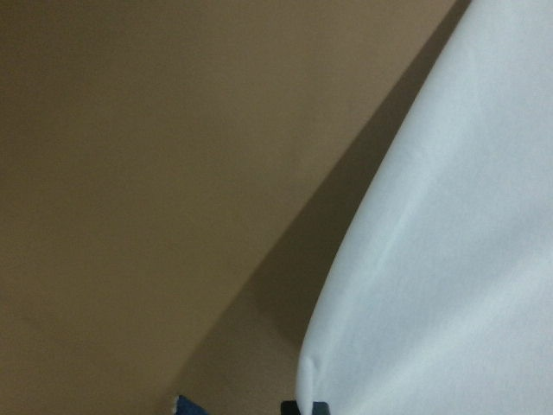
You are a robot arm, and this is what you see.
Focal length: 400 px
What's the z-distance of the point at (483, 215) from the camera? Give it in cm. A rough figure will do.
20 cm
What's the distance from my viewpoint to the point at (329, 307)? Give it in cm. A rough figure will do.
18 cm
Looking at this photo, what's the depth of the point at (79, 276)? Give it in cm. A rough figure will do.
19 cm
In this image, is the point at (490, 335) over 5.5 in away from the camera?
yes
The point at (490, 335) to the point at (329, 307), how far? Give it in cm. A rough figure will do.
9 cm
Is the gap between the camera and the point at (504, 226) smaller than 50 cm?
yes
